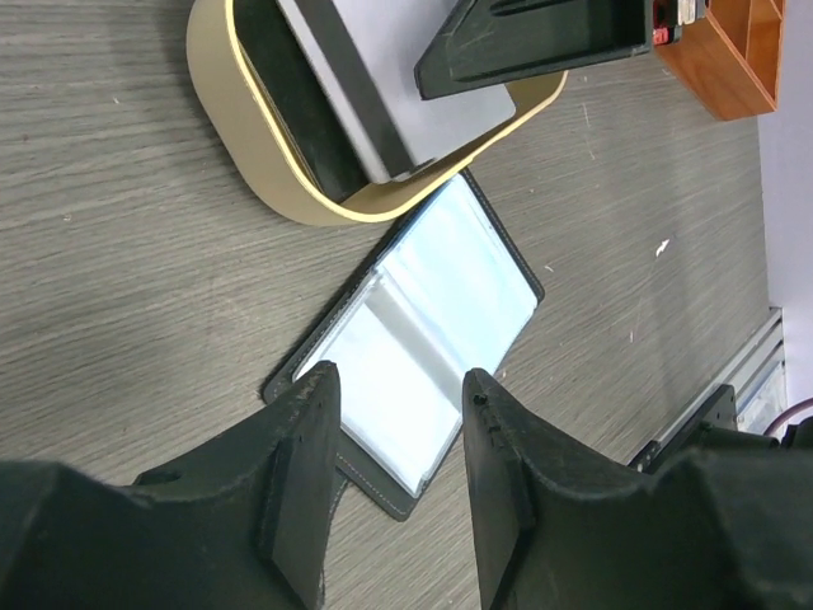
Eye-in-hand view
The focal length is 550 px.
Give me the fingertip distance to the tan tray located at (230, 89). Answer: 10 centimeters
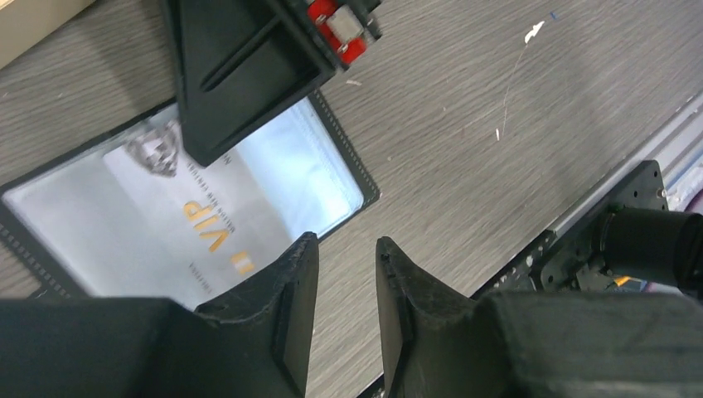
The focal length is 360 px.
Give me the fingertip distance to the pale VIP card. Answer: 7 centimeters
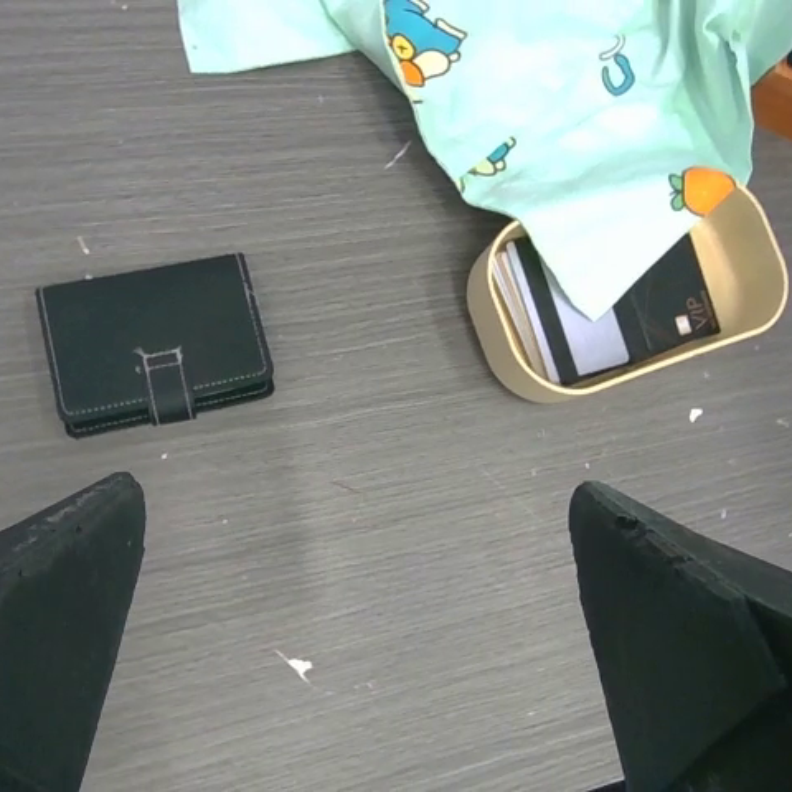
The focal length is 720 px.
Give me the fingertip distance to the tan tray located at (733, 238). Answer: 39 centimeters
